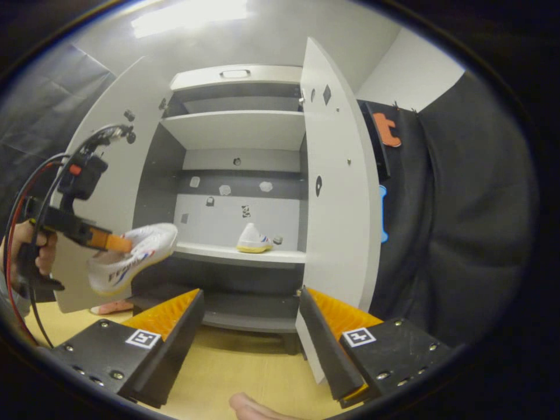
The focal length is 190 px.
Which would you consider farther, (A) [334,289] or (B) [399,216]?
(B) [399,216]

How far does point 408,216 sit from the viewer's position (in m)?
0.80

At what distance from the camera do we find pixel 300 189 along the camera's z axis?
2.320 feet

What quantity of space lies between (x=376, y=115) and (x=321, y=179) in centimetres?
98.5

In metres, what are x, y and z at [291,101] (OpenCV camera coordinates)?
(0.064, -0.481, 0.625)

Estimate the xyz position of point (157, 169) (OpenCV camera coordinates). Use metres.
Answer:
(-0.409, -0.161, 0.521)

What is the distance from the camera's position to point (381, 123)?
900 mm

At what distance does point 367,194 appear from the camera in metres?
0.17

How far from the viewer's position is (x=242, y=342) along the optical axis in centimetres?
42.2

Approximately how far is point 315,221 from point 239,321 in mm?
328

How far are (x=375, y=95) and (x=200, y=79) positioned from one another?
173.4 cm

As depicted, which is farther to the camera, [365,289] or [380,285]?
[380,285]

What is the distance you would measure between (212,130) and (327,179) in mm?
507

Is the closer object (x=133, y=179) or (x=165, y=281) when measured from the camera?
(x=133, y=179)

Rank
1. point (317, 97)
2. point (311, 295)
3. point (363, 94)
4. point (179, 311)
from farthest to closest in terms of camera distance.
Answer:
point (363, 94) > point (317, 97) > point (311, 295) > point (179, 311)

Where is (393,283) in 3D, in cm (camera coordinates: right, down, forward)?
(60.5, 41.7, 77.3)

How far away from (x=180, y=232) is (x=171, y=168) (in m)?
0.30

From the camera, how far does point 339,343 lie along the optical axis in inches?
2.67

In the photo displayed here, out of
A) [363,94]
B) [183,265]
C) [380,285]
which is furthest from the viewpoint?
[363,94]

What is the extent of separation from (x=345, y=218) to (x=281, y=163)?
582 mm

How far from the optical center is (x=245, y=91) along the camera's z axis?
556mm

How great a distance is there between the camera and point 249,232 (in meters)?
0.45

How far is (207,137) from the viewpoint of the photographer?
0.64 meters
